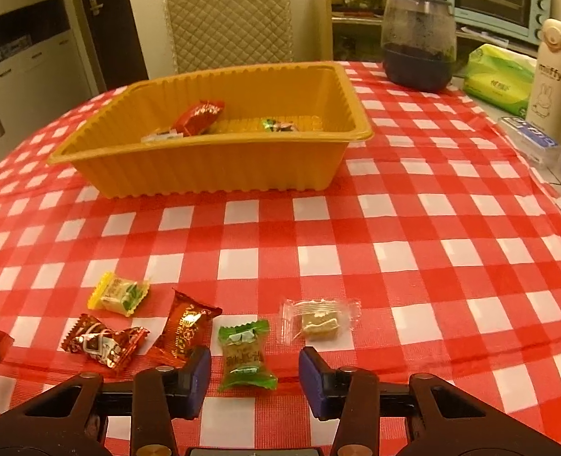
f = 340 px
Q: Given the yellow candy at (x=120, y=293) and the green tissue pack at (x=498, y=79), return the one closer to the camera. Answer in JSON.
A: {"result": "yellow candy"}
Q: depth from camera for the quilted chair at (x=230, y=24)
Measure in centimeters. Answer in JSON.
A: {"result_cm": 102.7}
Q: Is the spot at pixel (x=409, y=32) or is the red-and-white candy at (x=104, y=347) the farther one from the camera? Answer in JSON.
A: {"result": "spot at pixel (x=409, y=32)"}
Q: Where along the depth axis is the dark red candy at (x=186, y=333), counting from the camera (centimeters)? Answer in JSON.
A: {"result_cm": 17.4}
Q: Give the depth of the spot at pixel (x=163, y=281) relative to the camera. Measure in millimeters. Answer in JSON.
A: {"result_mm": 225}
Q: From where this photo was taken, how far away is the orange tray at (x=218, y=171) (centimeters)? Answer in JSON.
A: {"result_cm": 27.0}
